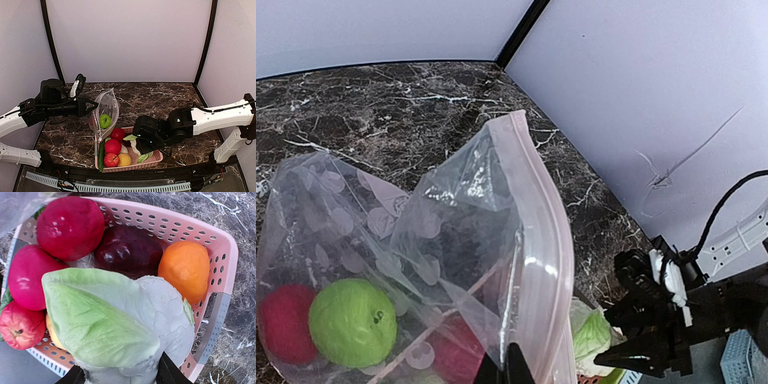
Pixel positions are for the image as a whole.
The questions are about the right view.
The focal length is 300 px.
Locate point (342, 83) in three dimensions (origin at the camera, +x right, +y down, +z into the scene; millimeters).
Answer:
(-326, -213, 489)

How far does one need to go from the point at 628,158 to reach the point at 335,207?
708 mm

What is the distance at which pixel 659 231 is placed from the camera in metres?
0.771

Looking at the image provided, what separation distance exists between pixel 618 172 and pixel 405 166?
1.916 feet

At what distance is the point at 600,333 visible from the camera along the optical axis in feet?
0.885

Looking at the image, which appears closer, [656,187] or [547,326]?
[547,326]

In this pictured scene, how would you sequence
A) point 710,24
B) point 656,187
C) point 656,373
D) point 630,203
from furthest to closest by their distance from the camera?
1. point 630,203
2. point 656,187
3. point 710,24
4. point 656,373

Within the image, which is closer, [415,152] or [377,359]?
[377,359]

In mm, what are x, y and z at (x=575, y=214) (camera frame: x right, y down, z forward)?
(133, 46, 618)

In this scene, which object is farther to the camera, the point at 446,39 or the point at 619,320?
the point at 446,39

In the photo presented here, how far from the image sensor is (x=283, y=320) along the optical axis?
194 mm

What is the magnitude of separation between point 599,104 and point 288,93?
741mm

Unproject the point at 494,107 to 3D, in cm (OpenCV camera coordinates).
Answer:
(-4.2, -20.1, 69.6)

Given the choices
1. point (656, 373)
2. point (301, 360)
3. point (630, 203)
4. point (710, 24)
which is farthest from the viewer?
point (630, 203)

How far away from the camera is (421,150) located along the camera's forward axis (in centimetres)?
49.9

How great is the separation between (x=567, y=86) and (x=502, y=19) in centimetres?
27.0

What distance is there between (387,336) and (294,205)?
209mm

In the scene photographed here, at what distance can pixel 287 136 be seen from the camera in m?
0.367

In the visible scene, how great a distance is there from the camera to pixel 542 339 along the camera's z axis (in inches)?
3.58

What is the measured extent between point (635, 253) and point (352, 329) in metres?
0.241

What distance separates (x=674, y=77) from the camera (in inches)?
24.84

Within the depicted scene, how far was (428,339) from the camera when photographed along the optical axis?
25.0 centimetres

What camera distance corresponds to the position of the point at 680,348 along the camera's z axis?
219mm
